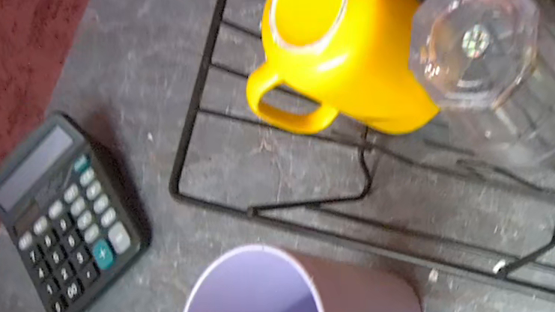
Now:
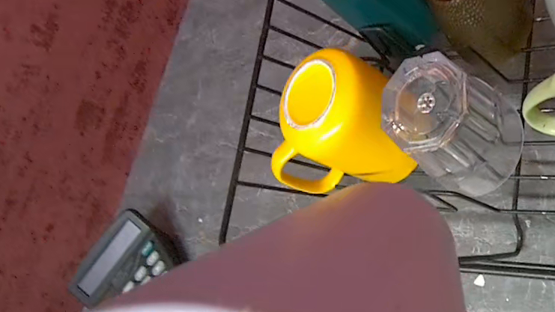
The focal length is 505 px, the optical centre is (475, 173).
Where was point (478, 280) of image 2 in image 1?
[499, 268]
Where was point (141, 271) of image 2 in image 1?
[73, 191]
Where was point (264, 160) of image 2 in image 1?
[235, 81]
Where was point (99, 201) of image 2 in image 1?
[25, 92]
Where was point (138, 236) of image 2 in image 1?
[69, 147]
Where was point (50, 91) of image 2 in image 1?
out of view
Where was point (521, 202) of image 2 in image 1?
out of view
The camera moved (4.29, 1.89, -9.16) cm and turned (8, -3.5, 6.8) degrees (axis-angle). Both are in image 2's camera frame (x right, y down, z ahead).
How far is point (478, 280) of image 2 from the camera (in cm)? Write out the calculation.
Same point in image 1: (499, 268)
Lens distortion: small, but non-square pixels can throw off triangulation
Depth ~ 41.3 cm
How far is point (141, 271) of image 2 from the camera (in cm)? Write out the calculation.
Same point in image 1: (73, 191)
Lens distortion: small, but non-square pixels can throw off triangulation
Depth ~ 55.4 cm
